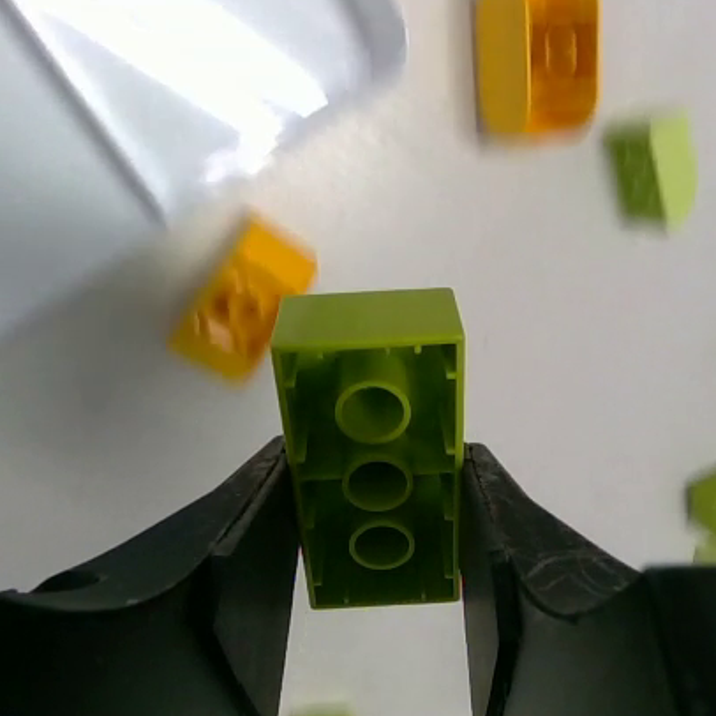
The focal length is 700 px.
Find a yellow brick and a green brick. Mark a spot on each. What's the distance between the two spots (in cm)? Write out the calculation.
Yellow brick: at (221, 335), depth ≈ 26.2 cm
Green brick: at (367, 362), depth ≈ 11.8 cm
Gap across the image ≈ 6.5 cm
Depth gap = 26.2 - 11.8 = 14.4 cm
Distance = √(gap across the image² + depth gap²) = √(6.5² + 14.4²) = 15.8 cm
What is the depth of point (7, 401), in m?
0.258
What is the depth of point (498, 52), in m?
0.265
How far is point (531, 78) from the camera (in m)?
0.256
